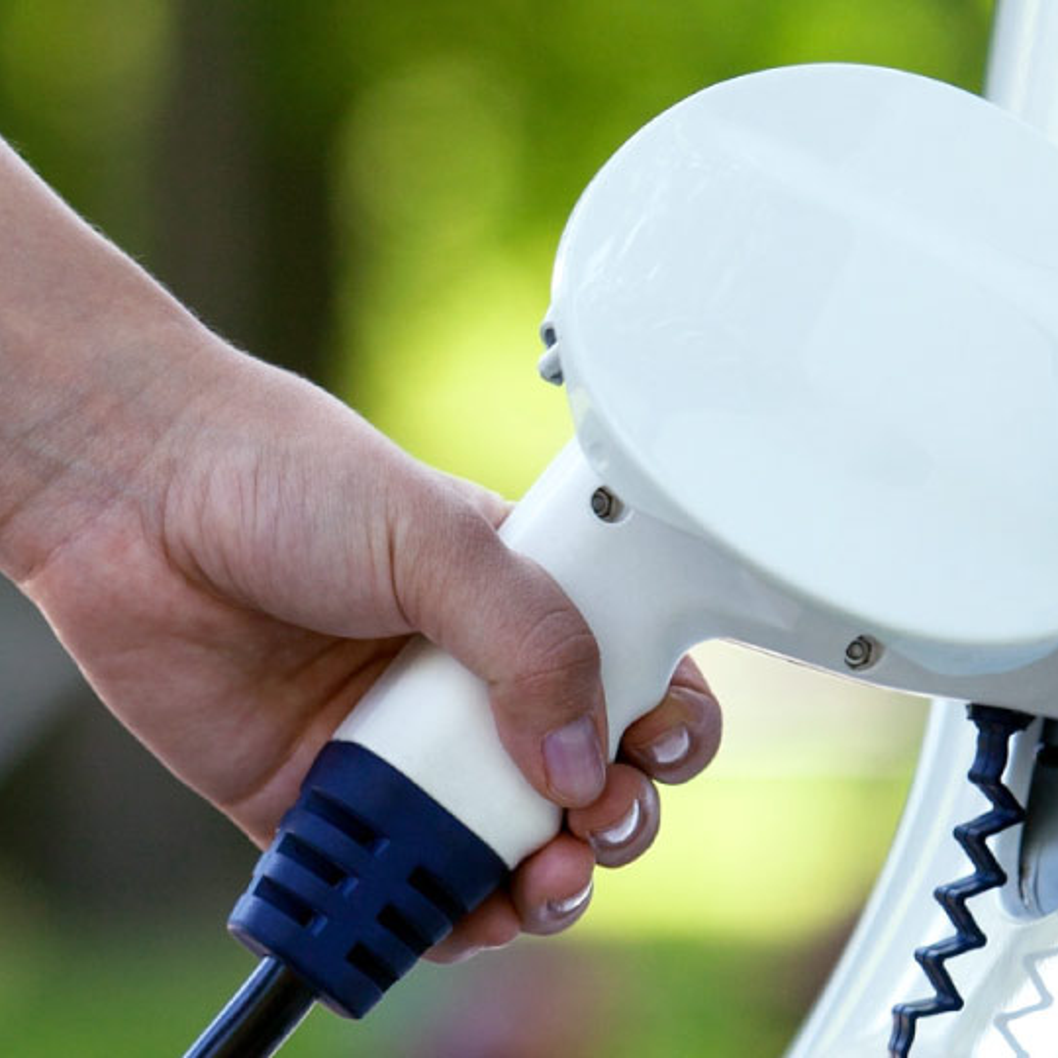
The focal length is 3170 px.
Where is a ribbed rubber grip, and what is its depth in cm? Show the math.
Pixel: (361, 880)
Endpoints: (290, 966), (428, 794)
Size in pixels = √((428 − 290)² + (966 − 794)²) = 221 px
Real size ≈ 4.4 cm
Depth = focal length × real size ÷ size in pixels = 3170 × 4.4 ÷ 221 = 63.1 cm
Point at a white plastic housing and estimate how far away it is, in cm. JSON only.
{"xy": [827, 408], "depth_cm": 52.1}
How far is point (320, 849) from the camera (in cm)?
62.8
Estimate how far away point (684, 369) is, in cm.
52.5
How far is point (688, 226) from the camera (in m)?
0.534
